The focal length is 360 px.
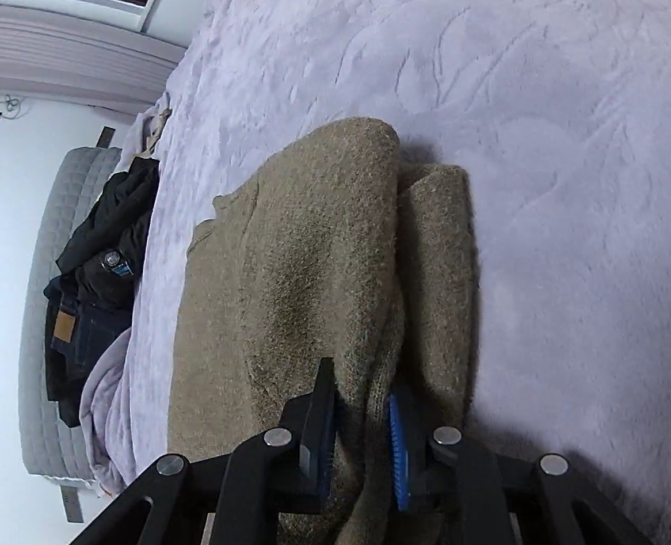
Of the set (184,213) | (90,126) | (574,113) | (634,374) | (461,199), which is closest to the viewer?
(634,374)

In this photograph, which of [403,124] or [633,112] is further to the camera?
[403,124]

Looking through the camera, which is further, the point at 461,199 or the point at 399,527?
the point at 461,199

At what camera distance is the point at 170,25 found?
57.57 inches

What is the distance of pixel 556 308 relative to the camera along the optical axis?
0.08 metres

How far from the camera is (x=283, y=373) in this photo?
121 mm

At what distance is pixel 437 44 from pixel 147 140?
141.0 centimetres

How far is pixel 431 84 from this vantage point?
0.425ft

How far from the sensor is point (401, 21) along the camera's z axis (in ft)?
0.48

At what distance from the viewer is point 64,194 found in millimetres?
1405

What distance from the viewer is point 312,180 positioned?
12.8 centimetres

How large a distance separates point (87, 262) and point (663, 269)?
1.03 m

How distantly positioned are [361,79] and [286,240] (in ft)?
0.35

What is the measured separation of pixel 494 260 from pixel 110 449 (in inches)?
46.96

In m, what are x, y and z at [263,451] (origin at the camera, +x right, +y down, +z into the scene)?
(-0.016, 0.038, 0.068)

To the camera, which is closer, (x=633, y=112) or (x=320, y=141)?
(x=633, y=112)

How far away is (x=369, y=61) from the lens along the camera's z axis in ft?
0.54

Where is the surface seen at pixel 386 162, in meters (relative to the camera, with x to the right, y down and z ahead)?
(0.017, -0.036, 0.113)

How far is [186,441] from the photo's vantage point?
184 mm

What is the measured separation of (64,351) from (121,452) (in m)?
0.36

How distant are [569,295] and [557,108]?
57 millimetres

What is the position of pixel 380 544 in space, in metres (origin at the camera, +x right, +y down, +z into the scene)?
(0.012, 0.079, 0.080)

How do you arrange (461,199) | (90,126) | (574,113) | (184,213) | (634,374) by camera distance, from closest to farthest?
(634,374)
(574,113)
(461,199)
(184,213)
(90,126)
